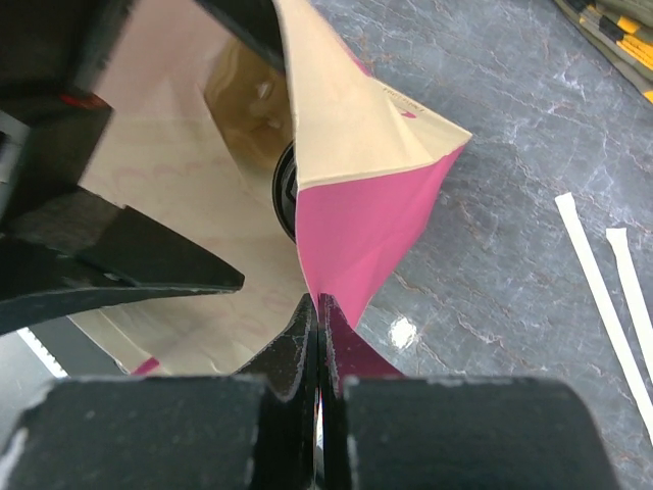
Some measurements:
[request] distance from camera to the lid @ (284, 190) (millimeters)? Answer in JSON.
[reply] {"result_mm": 230}
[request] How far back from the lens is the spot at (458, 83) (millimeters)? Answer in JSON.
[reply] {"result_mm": 373}
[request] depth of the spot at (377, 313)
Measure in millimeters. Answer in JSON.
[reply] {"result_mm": 372}
